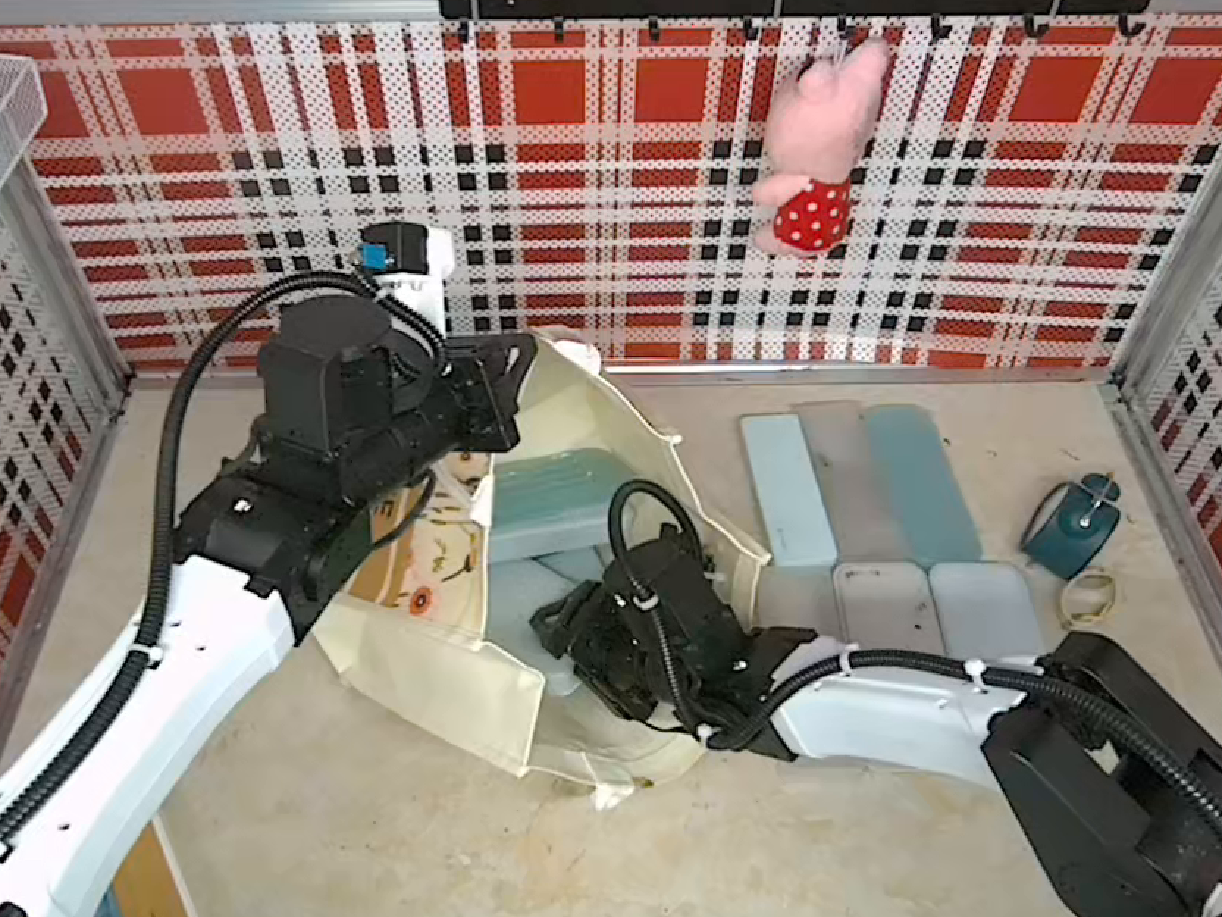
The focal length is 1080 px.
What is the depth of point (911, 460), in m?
1.150
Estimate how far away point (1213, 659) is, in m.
1.012
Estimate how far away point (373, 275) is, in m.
0.634
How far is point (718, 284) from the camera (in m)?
1.218
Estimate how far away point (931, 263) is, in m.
1.192
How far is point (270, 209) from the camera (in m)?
1.113
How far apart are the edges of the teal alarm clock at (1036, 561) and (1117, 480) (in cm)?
10.3
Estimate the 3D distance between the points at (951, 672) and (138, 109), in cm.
87.9
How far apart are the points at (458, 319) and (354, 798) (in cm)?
56.8
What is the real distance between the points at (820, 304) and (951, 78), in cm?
30.2
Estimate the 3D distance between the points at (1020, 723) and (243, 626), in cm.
37.1
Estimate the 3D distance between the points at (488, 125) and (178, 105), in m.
0.291
